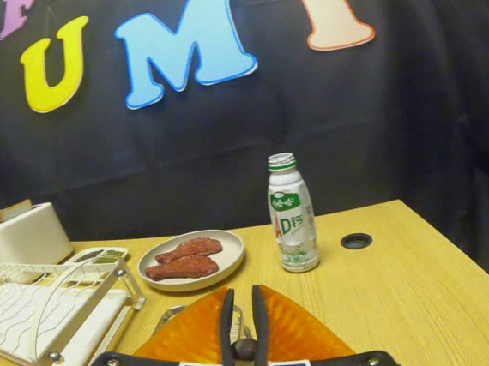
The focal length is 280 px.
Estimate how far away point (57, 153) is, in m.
0.688
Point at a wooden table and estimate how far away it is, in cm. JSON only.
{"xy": [443, 321], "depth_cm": 19.8}
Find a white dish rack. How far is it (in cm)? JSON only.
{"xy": [32, 309], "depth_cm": 33.4}
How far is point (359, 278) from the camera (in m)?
0.340
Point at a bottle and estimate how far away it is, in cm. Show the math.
Pixel: (292, 214)
Edge pixels: (271, 216), (312, 209)
Apparent size = sqrt((312 - 271)^2 + (216 - 209)^2) = 42 px
Actual size ≈ 5.7 cm
Depth = focal length * actual size / apparent size = 280 * 5.7 / 42 = 38.0 cm
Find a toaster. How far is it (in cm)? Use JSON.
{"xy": [25, 233], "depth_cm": 47.7}
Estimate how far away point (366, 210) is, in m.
0.584
